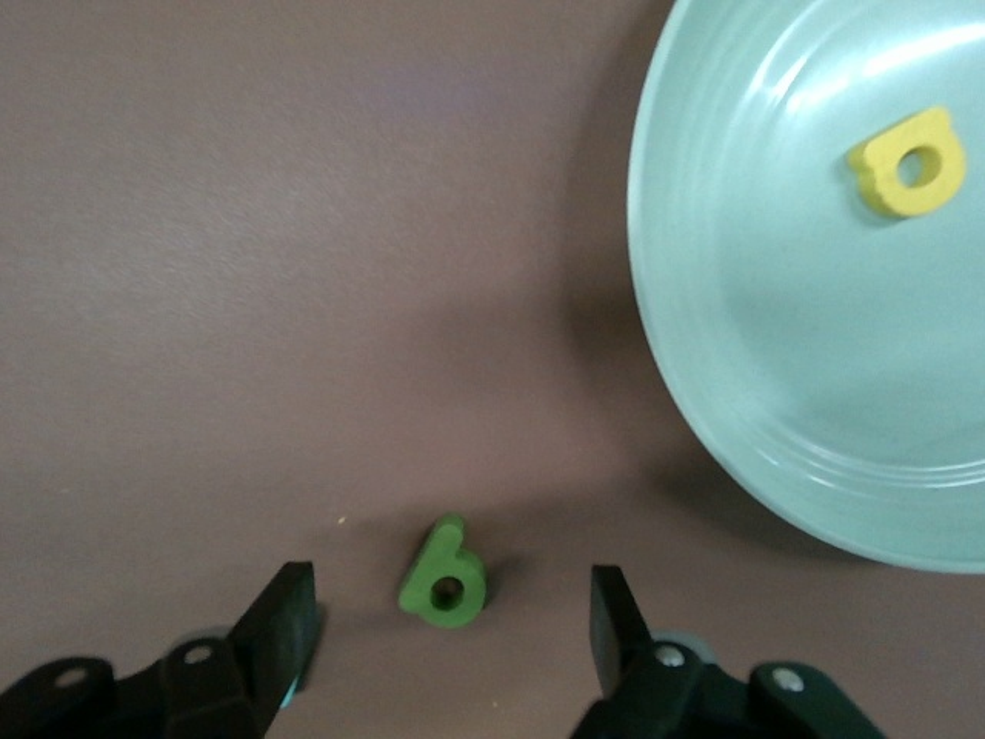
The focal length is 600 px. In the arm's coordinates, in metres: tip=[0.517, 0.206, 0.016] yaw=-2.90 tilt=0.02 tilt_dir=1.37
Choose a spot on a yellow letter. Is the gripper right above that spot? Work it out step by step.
Yellow letter: at (905, 159)
Spot straight below the gripper: (460, 562)
Gap right in the picture ≈ 0.123 m
Gap up in the picture ≈ 0.115 m
Picture right, in the arm's axes = (cos(yaw), sin(yaw)) = (cos(-2.90), sin(-2.90)) = (-0.971, -0.239)
Picture up, in the arm's axes = (-sin(yaw), cos(yaw)) = (0.239, -0.971)
Move = gap right × picture right + gap up × picture up = 0.123 × (-0.971, -0.239) + 0.115 × (0.239, -0.971) = (-0.092, -0.141) m
Target = tip + move = (0.517, 0.206) + (-0.092, -0.141) = (0.425, 0.065) m
Length of the move = √((-0.092)² + (-0.141)²) = 0.168 m
Lined up (within 0.02 m)? 0.168 ≥ 0.02, so no
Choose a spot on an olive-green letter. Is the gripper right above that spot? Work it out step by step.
Olive-green letter: at (445, 573)
Spot straight below the gripper: (460, 562)
Gap right in the picture ≈ -0.004 m
Gap up in the picture ≈ -0.004 m
Picture right, in the arm's axes = (cos(yaw), sin(yaw)) = (cos(-2.90), sin(-2.90)) = (-0.971, -0.239)
Picture up, in the arm's axes = (-sin(yaw), cos(yaw)) = (0.239, -0.971)
Move = gap right × picture right + gap up × picture up = -0.004 × (-0.971, -0.239) + (-0.004) × (0.239, -0.971) = (0.003, 0.005) m
Target = tip + move = (0.517, 0.206) + (0.003, 0.005) = (0.520, 0.211) m
Length of the move = √(0.003² + 0.005²) = 0.006 m
Lined up (within 0.02 m)? 0.006 < 0.02, so yes
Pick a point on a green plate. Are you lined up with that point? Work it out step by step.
Green plate: at (768, 308)
Spot straight below the gripper: (460, 562)
Gap right in the picture ≈ 0.089 m
Gap up in the picture ≈ 0.075 m
Picture right, in the arm's axes = (cos(yaw), sin(yaw)) = (cos(-2.90), sin(-2.90)) = (-0.971, -0.239)
Picture up, in the arm's axes = (-sin(yaw), cos(yaw)) = (0.239, -0.971)
Move = gap right × picture right + gap up × picture up = 0.089 × (-0.971, -0.239) + 0.075 × (0.239, -0.971) = (-0.068, -0.094) m
Target = tip + move = (0.517, 0.206) + (-0.068, -0.094) = (0.449, 0.112) m
Length of the move = √((-0.068)² + (-0.094)²) = 0.116 m
Lined up (within 0.02 m)? 0.116 ≥ 0.02, so no
